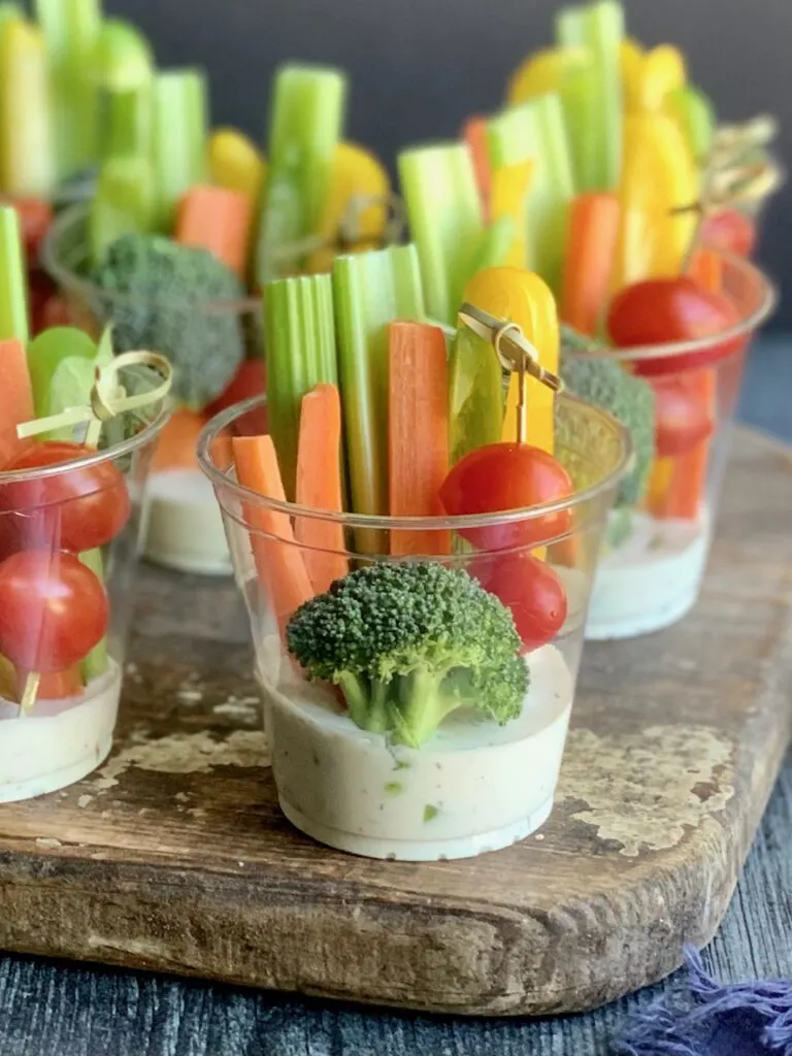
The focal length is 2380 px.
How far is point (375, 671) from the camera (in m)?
0.477
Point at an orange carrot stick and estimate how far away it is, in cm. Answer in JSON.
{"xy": [417, 432], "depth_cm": 50.5}
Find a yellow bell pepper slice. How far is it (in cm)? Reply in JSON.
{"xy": [536, 328], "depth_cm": 51.4}
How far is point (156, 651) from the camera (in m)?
0.595
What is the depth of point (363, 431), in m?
0.513
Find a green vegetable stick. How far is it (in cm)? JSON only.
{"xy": [366, 363], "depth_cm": 51.6}
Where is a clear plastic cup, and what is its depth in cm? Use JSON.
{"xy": [468, 745], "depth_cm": 49.1}
